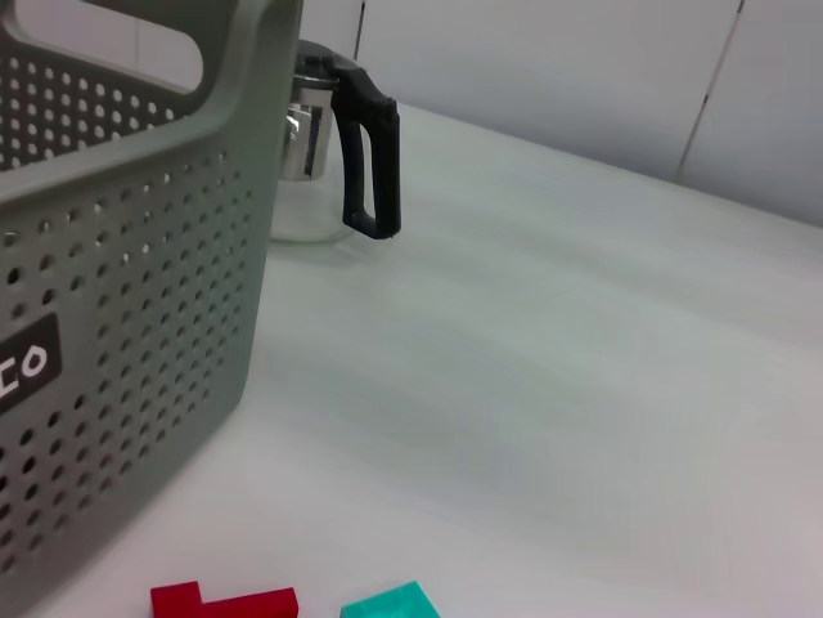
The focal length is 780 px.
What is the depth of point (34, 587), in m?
0.250
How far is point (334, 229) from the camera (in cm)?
56.0
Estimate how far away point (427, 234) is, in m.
0.593
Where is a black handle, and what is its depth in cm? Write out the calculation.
Location: (358, 103)
Edges: (361, 69), (378, 238)
Size in the image = sqrt((378 - 361)^2 + (238 - 69)^2) = 170 px
Physical size: about 10.7 cm
Depth = focal length * physical size / size in the image = 780 * 10.7 / 170 = 49.1 cm
